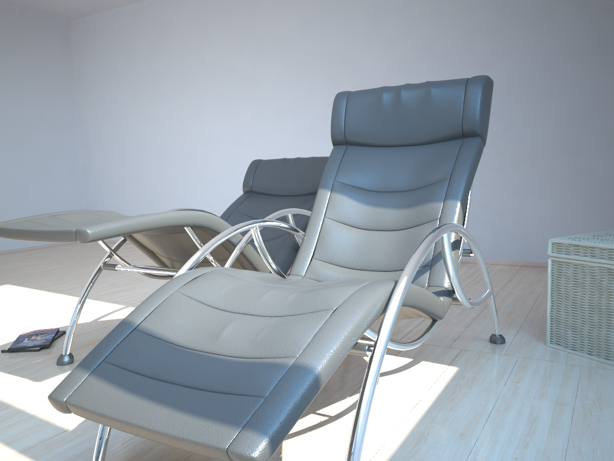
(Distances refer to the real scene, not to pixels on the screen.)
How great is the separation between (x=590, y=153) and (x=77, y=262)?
16.1 ft

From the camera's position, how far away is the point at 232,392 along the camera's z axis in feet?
3.75

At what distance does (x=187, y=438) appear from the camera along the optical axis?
41.3 inches

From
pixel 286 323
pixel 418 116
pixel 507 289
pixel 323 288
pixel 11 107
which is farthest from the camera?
pixel 11 107

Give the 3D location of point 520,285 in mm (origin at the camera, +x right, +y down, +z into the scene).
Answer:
(1520, 391, 3793)

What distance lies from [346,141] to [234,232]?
972 mm

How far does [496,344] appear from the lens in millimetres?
2553

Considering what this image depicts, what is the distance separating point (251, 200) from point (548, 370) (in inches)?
79.0

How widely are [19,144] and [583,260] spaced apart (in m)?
6.39

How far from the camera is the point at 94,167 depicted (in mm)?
7110

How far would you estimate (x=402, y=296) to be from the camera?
137cm

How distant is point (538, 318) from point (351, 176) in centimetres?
142

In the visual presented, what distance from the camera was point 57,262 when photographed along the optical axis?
559cm

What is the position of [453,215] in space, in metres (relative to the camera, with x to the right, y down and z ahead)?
(0.57, -0.06, 2.07)

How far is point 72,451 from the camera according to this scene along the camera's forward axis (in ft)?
5.52

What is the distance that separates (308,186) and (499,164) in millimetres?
2027

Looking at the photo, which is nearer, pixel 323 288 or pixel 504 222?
pixel 323 288

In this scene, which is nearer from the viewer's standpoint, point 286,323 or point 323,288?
point 286,323

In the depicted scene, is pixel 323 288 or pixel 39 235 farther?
pixel 39 235

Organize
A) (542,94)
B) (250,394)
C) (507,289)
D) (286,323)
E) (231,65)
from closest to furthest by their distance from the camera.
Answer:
(250,394) < (286,323) < (507,289) < (542,94) < (231,65)

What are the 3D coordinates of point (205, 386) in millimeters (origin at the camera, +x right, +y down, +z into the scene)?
(-228, 349, 1191)

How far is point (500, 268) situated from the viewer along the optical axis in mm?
4437

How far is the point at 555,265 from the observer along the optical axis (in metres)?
2.46
